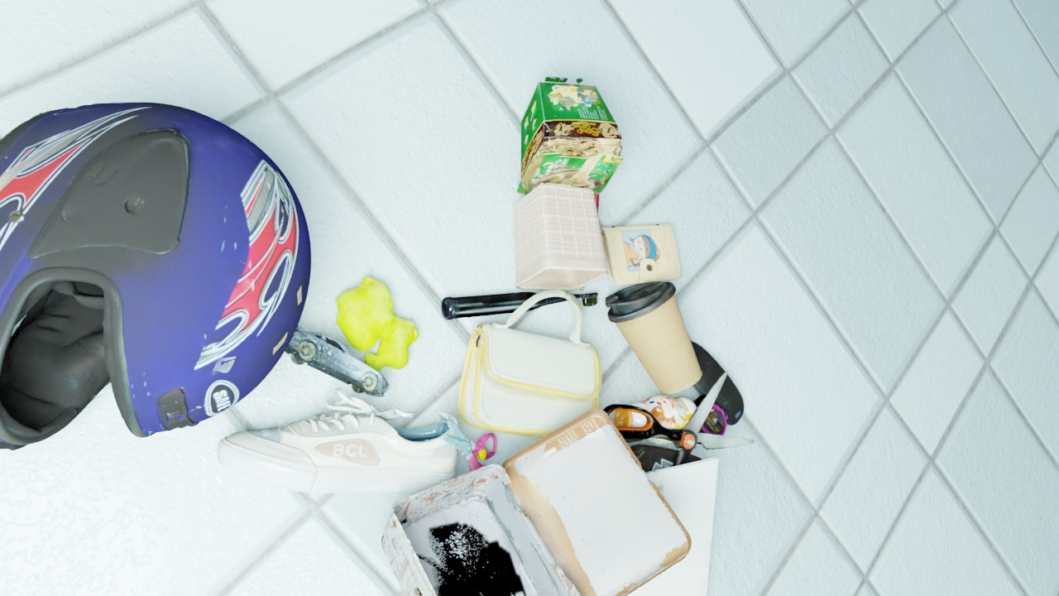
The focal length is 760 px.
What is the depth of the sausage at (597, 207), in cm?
99.0
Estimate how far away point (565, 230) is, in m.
0.881
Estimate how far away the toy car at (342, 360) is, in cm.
78.8
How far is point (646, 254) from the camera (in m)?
1.010
